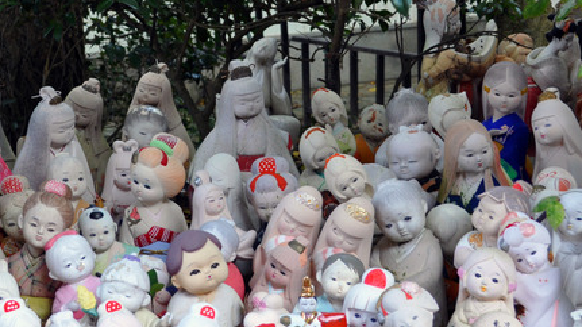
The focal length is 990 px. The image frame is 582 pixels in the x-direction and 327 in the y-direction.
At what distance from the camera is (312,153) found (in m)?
5.46

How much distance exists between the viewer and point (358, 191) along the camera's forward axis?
475cm

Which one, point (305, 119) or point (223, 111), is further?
point (305, 119)

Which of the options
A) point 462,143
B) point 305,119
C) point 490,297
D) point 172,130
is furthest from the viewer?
point 305,119

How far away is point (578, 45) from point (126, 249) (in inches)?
135

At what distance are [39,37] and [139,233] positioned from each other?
99.1 inches

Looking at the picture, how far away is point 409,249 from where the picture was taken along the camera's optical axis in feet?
15.1

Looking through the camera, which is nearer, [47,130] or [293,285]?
[293,285]

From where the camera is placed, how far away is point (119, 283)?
4.19 meters

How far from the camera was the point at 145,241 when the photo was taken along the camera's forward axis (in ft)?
16.2

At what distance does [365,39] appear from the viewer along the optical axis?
11974mm

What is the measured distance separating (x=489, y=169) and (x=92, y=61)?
3929mm

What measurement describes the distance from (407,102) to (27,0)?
2.29 metres

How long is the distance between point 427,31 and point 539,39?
1.31 metres

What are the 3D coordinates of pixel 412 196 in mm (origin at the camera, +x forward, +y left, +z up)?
(4584, -556, -153)

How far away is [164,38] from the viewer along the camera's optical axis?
6.94 meters

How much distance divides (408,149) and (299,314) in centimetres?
133

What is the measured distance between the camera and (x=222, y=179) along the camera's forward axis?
5183 mm

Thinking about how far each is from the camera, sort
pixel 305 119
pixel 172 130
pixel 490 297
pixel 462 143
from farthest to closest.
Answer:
1. pixel 305 119
2. pixel 172 130
3. pixel 462 143
4. pixel 490 297

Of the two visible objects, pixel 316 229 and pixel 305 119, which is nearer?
pixel 316 229

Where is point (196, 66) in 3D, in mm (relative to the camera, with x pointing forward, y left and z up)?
(7338, 697, 710)

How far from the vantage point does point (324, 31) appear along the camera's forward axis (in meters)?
6.93

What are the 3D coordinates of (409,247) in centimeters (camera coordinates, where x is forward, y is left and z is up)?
(460, -55, -39)
